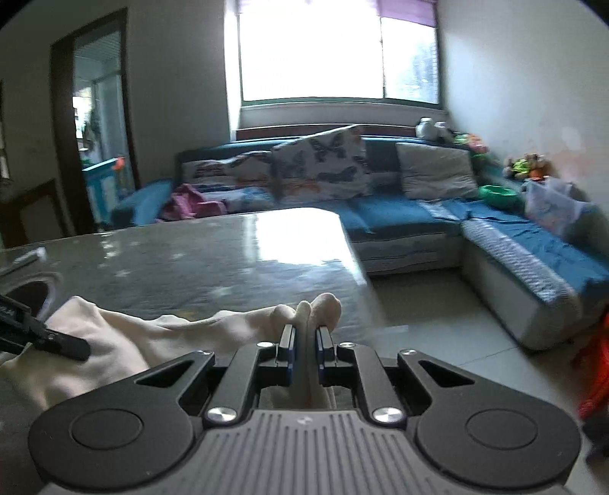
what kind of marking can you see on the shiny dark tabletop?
it has pale star-like marks scattered on it.
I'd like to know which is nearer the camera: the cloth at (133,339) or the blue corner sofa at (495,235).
the cloth
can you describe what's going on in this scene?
a gripper is holding a cream cloth over a shiny dark table in a living room. behind it there's a blue corner sofa with cushions under a bright window, and some toys and a plastic bin sit over on the right.
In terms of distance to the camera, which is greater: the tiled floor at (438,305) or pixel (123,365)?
the tiled floor at (438,305)
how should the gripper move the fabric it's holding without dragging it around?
keep a firm pinch on it and lift it straight up slowly before moving it across.
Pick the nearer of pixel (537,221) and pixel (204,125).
pixel (537,221)
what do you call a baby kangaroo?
a joey
